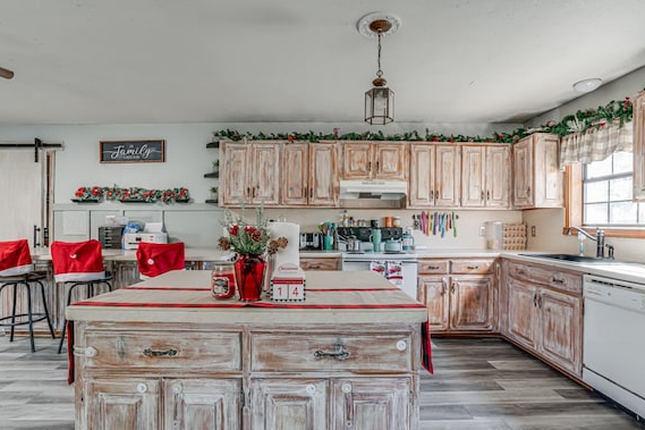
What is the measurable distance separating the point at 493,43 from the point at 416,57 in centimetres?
56

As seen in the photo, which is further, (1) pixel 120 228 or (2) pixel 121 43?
(1) pixel 120 228

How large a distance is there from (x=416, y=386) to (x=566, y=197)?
3.48 m

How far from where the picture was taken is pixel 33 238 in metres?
4.73

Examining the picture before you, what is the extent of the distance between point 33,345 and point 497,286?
189 inches

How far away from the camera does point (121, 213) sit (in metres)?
4.71

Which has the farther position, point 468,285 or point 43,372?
point 468,285

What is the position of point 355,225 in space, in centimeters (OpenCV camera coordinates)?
(43, 14, 453)

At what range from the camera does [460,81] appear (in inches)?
131

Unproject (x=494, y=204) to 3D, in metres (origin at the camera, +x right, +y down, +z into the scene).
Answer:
(2.12, -0.12, 4.32)

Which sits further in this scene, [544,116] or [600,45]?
[544,116]

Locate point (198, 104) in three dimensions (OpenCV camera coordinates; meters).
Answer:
(-1.39, -1.24, 4.01)

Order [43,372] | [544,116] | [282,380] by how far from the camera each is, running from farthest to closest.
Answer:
[544,116] > [43,372] > [282,380]

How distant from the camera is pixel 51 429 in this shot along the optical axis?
2158mm

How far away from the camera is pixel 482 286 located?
12.9 ft

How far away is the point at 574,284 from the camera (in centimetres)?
280

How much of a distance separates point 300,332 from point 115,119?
4.41 meters

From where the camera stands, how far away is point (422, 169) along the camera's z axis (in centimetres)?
431

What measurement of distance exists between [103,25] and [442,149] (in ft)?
11.6

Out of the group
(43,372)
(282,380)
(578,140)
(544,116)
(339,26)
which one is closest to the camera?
(282,380)

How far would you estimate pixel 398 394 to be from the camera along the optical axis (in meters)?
1.38

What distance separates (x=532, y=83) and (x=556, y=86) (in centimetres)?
29

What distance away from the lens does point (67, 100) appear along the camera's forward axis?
3.86 m
